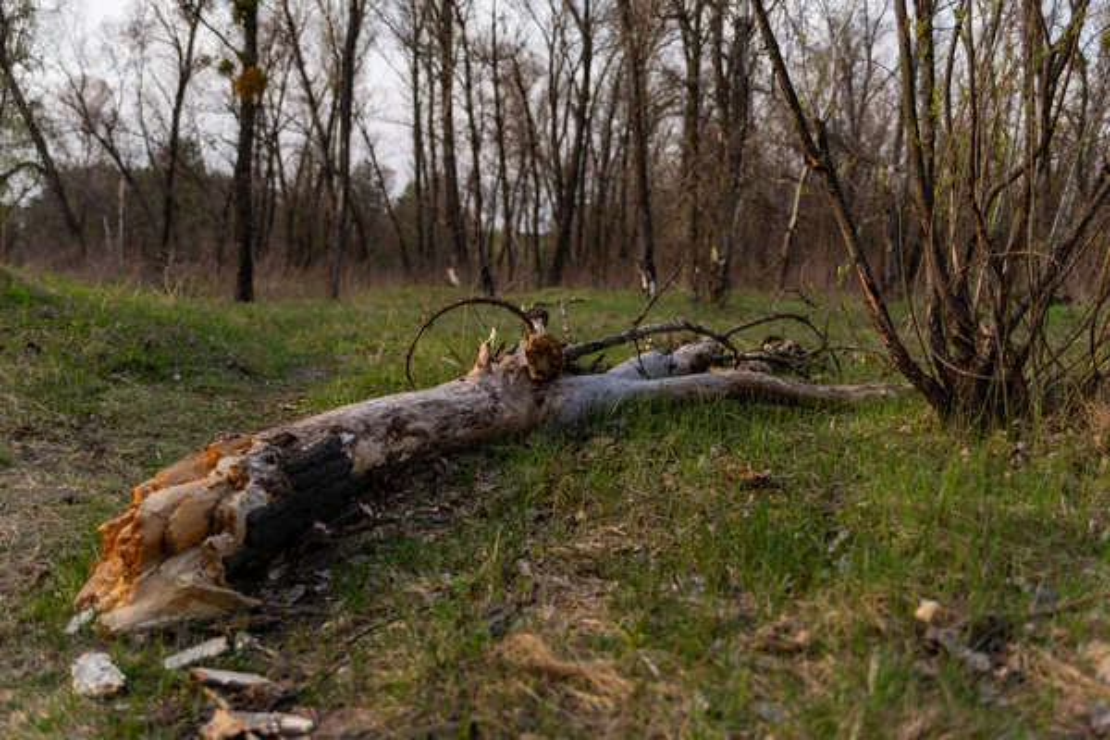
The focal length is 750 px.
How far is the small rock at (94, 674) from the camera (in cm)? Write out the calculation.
Edge pixels: (70, 674), (124, 674)
True size ≈ 16.7 cm
Apparent size = 124 - 70 = 54 px
Depth = focal length × true size / apparent size = 750 × 16.7 / 54 = 231.9 cm
